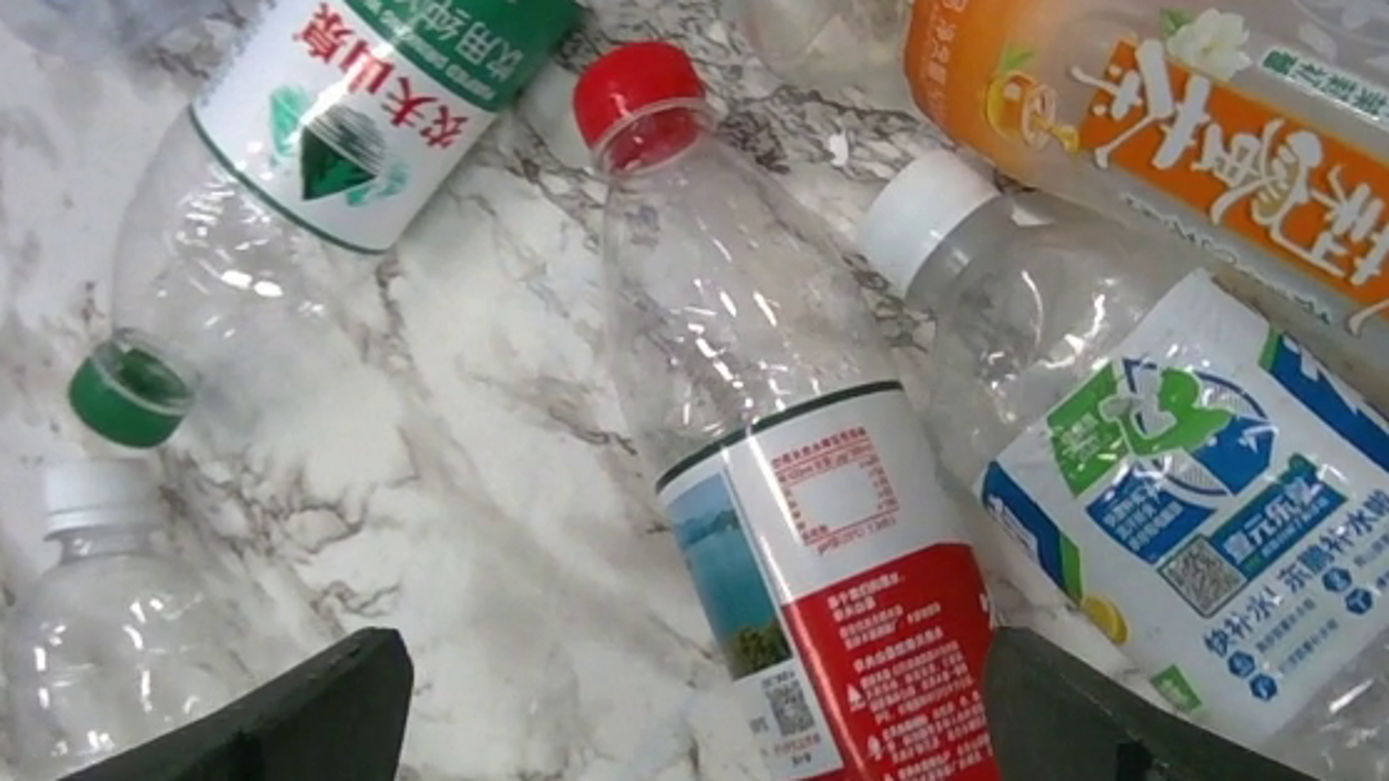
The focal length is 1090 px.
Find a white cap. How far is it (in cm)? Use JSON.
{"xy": [938, 188], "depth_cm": 22.9}
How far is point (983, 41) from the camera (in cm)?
21.0
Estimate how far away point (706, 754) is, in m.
0.30
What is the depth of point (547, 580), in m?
0.32
